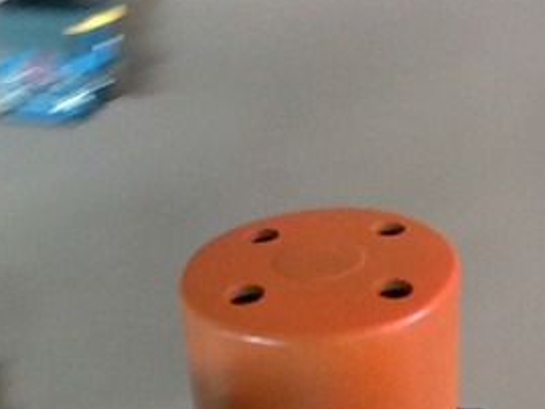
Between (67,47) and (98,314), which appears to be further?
(98,314)

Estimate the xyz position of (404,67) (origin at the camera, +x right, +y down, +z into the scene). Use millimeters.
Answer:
(49, -51, 286)

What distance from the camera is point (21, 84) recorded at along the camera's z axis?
28.8cm

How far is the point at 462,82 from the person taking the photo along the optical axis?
0.929 feet

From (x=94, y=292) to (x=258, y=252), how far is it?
0.23 meters

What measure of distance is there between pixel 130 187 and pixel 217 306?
8.42 inches

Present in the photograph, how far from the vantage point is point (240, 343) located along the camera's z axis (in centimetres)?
11.4

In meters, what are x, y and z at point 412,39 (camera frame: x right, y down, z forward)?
(0.051, -0.060, 0.281)

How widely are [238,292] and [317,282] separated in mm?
12

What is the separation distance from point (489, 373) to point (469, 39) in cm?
14.5

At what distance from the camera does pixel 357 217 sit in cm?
14.4

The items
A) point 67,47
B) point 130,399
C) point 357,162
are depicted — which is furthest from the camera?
point 130,399

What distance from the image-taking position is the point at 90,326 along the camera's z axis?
35.9 cm

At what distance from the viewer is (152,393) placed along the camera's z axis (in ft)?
1.20

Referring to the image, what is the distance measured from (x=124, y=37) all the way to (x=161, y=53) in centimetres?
1.5

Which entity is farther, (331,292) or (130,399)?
(130,399)

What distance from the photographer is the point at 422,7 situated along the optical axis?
275 mm

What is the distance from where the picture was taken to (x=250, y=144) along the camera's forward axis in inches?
12.20

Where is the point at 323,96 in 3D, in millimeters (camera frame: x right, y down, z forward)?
(20, -41, 296)

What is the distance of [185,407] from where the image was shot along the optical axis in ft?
1.20

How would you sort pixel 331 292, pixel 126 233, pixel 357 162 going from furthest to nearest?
1. pixel 126 233
2. pixel 357 162
3. pixel 331 292

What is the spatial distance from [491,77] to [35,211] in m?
0.19

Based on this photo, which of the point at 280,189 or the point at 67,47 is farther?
the point at 280,189
